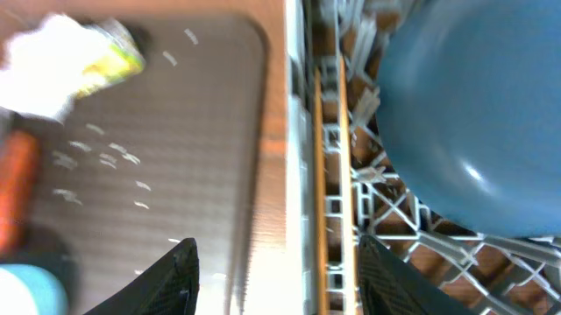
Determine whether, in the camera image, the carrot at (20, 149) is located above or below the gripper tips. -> The carrot at (20, 149) appears above the gripper tips in the camera image.
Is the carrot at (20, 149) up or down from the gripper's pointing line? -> In the gripper's own frame, the vertical direction toward the carrot at (20, 149) is down.
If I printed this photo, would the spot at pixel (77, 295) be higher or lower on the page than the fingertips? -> The spot at pixel (77, 295) is lower in the photo.
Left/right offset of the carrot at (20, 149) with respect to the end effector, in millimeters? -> The left/right gap between the gripper fingers and the carrot at (20, 149) measures 292 mm to the left.
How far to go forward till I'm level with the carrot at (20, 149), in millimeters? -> Along where the gripper points, the separation between its tips and the carrot at (20, 149) is 218 mm.
